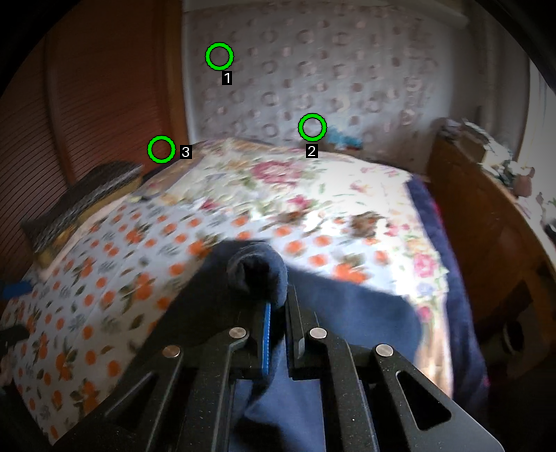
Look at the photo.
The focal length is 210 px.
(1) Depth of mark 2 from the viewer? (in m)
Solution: Approximately 1.78 metres.
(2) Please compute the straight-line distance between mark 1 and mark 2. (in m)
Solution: Approximately 1.16 metres.
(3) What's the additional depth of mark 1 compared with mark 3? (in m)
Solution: 0.39 metres.
